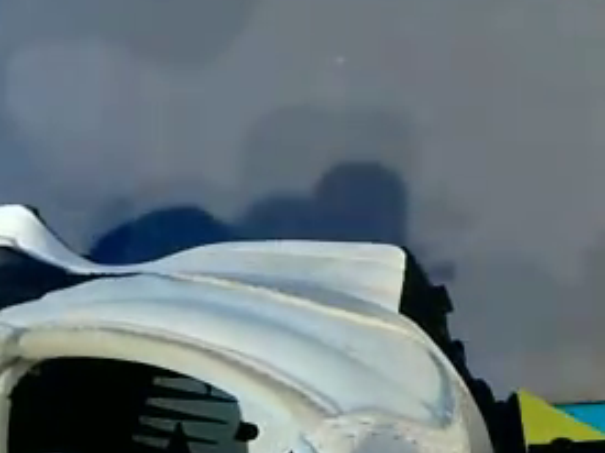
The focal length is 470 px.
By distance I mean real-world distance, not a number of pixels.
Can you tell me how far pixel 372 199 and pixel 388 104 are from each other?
7.5 cm

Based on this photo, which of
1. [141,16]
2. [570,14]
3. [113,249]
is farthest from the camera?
[113,249]

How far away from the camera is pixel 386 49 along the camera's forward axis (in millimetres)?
345

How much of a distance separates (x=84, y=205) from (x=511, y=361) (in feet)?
1.364

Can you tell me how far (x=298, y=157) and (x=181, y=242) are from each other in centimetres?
12.6

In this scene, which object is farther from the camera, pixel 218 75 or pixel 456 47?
pixel 218 75

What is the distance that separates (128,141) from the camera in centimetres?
38.9

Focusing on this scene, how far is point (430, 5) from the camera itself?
33.3 cm

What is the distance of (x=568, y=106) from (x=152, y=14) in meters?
0.372

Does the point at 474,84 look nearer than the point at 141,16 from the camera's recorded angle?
Yes

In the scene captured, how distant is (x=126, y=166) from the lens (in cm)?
39.3

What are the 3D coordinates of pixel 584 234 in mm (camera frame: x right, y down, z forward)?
(236, 7, 340)

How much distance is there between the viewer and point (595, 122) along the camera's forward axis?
324 millimetres

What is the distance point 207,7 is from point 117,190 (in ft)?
0.561

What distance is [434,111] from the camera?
34.6 cm

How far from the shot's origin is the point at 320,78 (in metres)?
0.356

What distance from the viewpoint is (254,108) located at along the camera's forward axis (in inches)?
14.49

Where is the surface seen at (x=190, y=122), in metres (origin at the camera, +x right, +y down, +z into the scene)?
(-0.099, -0.084, 0.378)

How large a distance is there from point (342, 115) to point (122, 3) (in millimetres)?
240

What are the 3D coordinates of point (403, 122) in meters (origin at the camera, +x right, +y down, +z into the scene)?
(0.077, -0.082, 0.351)

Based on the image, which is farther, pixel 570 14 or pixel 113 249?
pixel 113 249

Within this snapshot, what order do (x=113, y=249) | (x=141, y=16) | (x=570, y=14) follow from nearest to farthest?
(x=570, y=14) → (x=141, y=16) → (x=113, y=249)

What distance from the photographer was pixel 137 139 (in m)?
0.388
